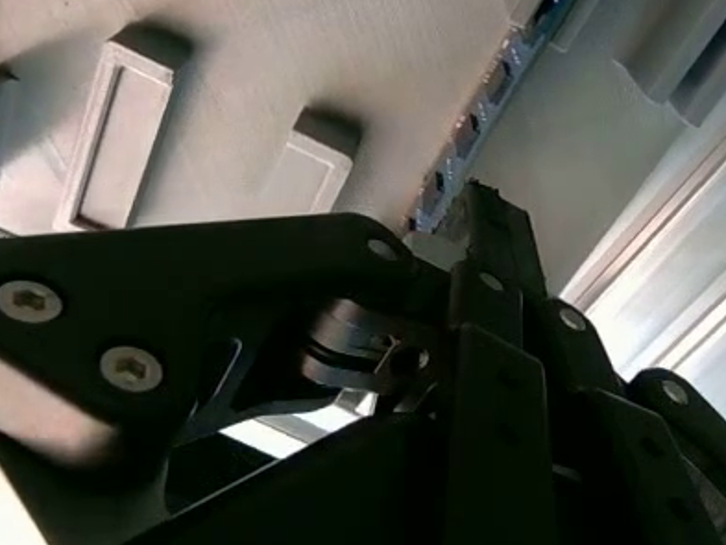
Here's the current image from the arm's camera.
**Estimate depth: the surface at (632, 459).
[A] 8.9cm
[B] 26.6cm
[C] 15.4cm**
[A] 8.9cm

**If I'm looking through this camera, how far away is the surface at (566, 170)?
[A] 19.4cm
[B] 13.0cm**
[A] 19.4cm

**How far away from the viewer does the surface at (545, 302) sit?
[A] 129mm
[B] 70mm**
[A] 129mm

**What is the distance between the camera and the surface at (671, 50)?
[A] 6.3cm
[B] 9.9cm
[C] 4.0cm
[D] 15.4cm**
[D] 15.4cm

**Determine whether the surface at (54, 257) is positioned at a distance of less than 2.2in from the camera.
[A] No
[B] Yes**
[A] No

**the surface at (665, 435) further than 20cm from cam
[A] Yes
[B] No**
[B] No

